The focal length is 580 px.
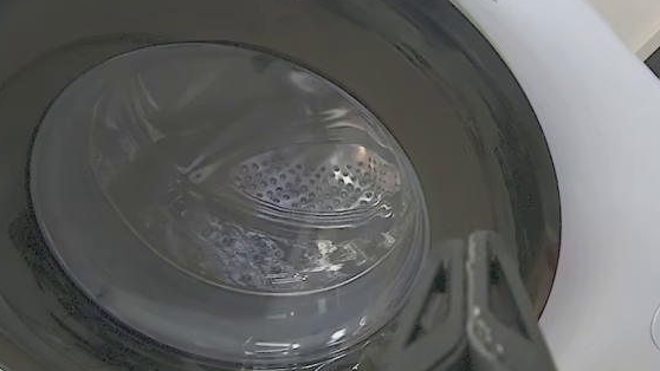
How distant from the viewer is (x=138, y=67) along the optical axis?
0.392 metres

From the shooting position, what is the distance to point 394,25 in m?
0.312

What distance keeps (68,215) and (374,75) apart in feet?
0.898

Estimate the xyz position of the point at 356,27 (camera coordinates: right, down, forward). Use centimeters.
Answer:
(1.5, -8.7, 31.9)

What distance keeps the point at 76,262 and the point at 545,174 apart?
0.368m

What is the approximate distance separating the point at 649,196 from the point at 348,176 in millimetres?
223

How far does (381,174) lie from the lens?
41.7cm

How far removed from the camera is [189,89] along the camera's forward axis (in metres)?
0.410

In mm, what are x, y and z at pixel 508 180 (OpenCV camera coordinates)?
(111, -2, 345)

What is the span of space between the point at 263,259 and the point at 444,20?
0.269m

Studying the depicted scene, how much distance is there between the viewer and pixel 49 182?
0.457m

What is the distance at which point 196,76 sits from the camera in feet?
1.317

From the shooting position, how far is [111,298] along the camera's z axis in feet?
1.687

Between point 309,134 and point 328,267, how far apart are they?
121mm

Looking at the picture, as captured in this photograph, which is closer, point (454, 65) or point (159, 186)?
point (454, 65)

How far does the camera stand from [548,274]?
37.5 cm

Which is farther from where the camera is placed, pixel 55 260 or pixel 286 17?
pixel 55 260

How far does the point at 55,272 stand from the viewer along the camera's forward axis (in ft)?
1.616

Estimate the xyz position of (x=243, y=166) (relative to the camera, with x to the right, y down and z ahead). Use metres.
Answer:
(-0.061, -0.014, 0.450)

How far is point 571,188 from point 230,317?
30.8 cm

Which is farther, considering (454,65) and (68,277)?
(68,277)
